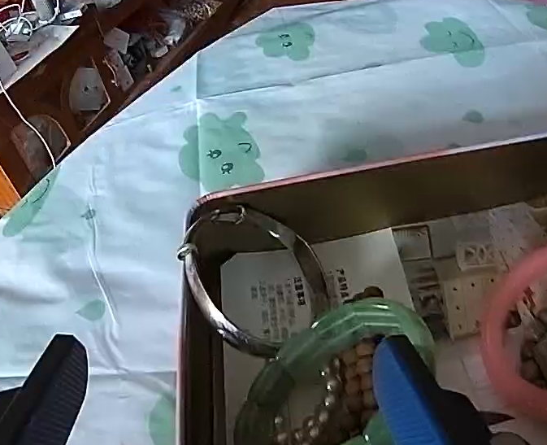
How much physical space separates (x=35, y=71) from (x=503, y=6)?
3.052 ft

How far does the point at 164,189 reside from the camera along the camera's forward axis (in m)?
0.268

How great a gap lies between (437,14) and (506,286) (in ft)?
0.814

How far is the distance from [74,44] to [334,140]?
1004mm

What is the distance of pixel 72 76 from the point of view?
1.111 m

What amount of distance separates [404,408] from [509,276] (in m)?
0.120

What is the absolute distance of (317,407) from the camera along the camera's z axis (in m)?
0.163

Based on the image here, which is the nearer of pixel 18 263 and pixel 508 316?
pixel 508 316

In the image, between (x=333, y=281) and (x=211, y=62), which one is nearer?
(x=333, y=281)

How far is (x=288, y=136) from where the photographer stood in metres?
0.284

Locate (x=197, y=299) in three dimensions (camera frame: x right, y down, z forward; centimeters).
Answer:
(-2.5, 2.6, 16.5)

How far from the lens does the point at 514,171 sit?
0.206 metres

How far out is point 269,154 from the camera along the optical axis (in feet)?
0.908

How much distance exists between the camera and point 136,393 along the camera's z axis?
190 millimetres

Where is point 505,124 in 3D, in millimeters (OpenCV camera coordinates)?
(136, -56, 266)

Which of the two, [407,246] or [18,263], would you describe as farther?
[18,263]

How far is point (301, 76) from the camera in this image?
319 mm

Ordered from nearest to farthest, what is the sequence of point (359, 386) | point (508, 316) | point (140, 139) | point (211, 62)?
point (359, 386)
point (508, 316)
point (140, 139)
point (211, 62)

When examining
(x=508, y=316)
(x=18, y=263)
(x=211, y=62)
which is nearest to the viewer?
(x=508, y=316)

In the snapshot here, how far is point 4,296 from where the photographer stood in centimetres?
22.8

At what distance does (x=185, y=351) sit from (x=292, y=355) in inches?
1.35

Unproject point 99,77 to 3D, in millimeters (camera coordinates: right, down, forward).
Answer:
(-449, -378, 1209)

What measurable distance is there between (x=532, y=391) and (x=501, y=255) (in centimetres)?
7.2
